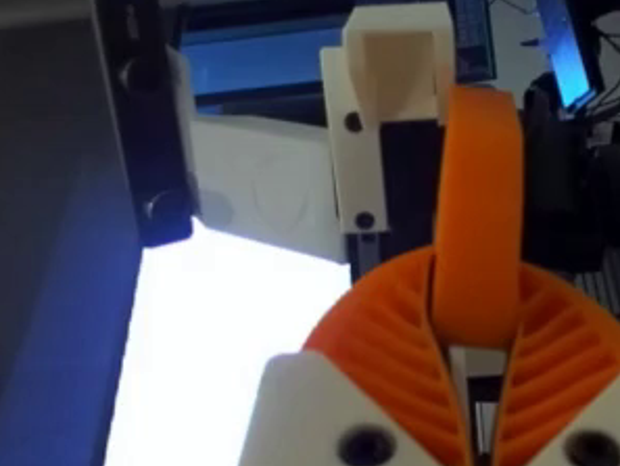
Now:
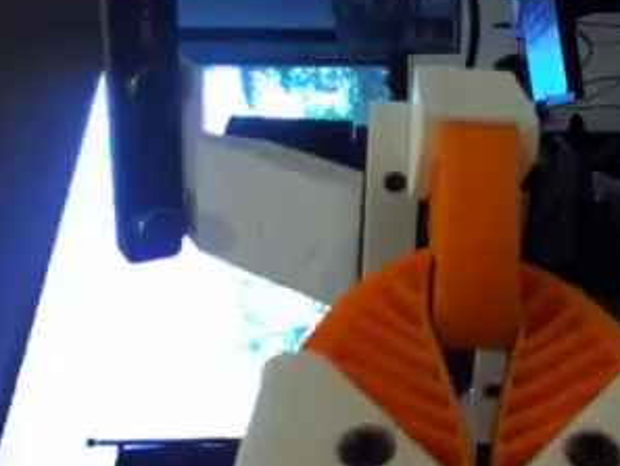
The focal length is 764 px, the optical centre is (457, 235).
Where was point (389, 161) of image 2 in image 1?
[344, 101]
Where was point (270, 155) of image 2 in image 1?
[254, 125]
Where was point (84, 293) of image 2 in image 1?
[164, 351]
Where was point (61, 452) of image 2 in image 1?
out of view
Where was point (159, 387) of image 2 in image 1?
[241, 435]
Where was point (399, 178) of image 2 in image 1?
[363, 122]
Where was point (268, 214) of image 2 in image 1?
[261, 183]
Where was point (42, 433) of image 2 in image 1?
out of view
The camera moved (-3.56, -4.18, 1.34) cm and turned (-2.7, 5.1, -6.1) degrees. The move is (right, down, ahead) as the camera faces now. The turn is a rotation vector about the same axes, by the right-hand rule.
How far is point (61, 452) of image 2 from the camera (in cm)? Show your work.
In image 1: out of view, so can't triangulate
Depth by eye ≈ 253.0 cm
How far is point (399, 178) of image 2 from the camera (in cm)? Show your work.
In image 1: (363, 122)
Lens distortion: small
With the camera's turn undone = (363, 122) rotated by (2.7, -5.1, 6.1) degrees = (307, 70)
Parallax in y = 70 - 178 = -108 px
Pixels from centre = 70 - 235 = -165 px
Depth = (focal length × move down - pixels from centre × move ahead) / parallax = (764 × (-4.18) - (-165) × 1.34) / (-108) = (-3193.52 - (-221.1)) / (-108) = -2972.42 / (-108) = 27.5 cm
